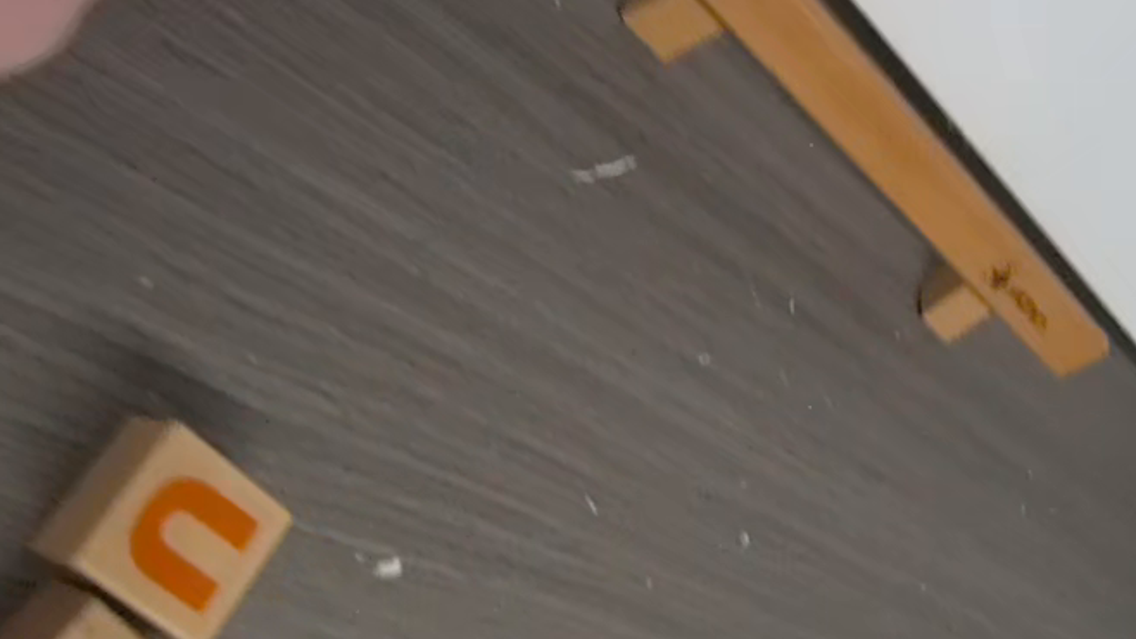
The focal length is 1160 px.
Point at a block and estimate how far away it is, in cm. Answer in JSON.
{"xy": [161, 531], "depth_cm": 21.3}
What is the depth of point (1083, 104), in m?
0.335
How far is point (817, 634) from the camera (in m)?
0.378
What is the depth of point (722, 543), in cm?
34.9
